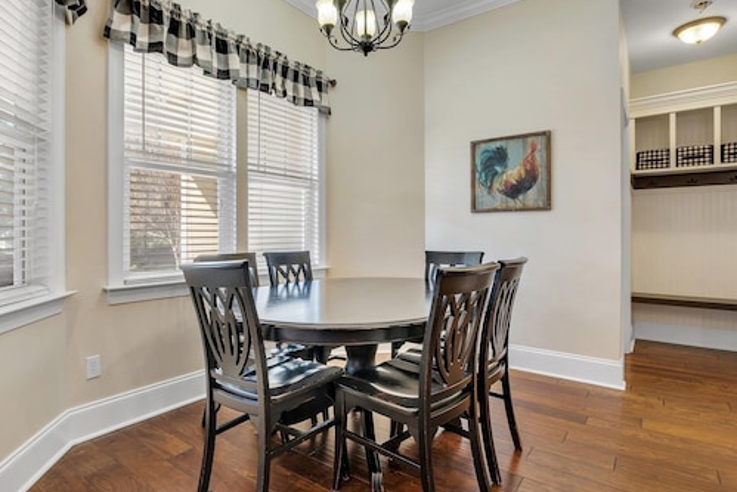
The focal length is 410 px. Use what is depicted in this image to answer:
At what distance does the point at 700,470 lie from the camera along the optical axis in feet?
6.88

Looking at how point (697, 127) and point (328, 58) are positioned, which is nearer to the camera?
point (328, 58)

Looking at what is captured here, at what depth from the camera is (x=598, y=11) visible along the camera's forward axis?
10.7ft

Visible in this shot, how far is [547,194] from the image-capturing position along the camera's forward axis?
3.47m

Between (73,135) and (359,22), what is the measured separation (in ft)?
5.52

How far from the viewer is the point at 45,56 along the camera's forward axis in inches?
75.8

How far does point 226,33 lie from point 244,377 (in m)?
2.39

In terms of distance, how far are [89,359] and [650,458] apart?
297cm

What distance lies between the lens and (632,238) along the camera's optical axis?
15.6ft

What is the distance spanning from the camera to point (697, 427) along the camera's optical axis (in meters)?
2.57

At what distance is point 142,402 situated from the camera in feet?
7.94

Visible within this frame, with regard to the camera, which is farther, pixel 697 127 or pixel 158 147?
pixel 697 127

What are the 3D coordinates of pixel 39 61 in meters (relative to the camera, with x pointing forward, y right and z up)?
(1.90, -1.64, 0.92)

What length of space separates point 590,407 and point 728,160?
3048 mm

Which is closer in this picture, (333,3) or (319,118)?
(333,3)

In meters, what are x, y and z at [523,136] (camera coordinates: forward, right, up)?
(3.54, 1.27, 0.92)

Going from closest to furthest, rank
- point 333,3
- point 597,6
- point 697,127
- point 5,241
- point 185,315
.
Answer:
point 5,241
point 333,3
point 185,315
point 597,6
point 697,127

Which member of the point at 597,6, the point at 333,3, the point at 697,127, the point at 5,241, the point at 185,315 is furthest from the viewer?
the point at 697,127

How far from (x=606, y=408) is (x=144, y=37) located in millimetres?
3686

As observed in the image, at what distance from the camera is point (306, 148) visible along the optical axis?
12.0 feet

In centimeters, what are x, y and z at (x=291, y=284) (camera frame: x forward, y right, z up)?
(277, -53, -26)

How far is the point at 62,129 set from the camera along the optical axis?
1982 mm

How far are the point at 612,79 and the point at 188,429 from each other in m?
3.76
